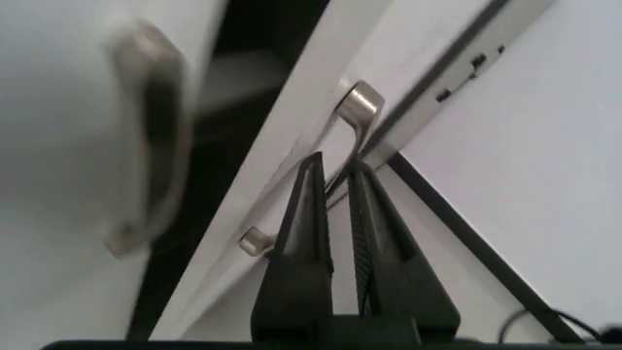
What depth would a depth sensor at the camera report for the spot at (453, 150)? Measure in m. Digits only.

1.029

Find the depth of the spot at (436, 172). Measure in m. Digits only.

1.036

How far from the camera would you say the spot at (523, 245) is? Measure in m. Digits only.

0.939

